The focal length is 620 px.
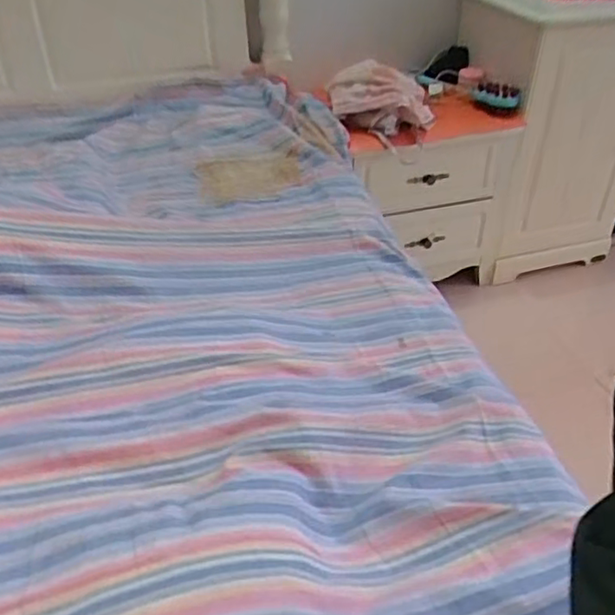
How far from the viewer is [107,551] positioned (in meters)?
0.535

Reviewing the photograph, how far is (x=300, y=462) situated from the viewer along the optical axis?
0.665m

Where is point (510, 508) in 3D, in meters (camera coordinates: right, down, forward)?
(0.214, 0.211, 0.655)

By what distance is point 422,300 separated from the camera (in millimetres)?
999

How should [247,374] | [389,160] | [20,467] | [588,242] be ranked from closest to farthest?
[20,467] → [247,374] → [389,160] → [588,242]

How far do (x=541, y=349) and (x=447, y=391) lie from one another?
42.80 inches

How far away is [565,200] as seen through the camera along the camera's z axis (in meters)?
1.797

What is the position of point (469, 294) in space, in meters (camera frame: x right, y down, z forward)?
(0.481, -0.037, 1.837)

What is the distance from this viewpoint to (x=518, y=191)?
5.606 ft

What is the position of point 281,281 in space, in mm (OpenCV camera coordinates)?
(-42, -42, 1009)

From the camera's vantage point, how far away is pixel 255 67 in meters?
1.607

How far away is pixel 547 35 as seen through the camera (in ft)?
4.648

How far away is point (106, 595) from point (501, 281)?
159.0 centimetres

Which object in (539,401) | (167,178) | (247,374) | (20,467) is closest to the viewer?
(20,467)

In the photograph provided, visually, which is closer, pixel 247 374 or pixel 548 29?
pixel 247 374

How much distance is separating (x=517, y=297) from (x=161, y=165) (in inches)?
43.56

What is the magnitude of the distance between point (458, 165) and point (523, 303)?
506 mm

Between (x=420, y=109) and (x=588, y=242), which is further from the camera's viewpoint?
(x=588, y=242)

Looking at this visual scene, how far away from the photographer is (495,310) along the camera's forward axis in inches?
71.58

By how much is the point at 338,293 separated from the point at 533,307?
1.057m

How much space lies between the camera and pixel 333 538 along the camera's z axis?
628 mm

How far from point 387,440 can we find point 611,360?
1.280 meters

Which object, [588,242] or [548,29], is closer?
[548,29]
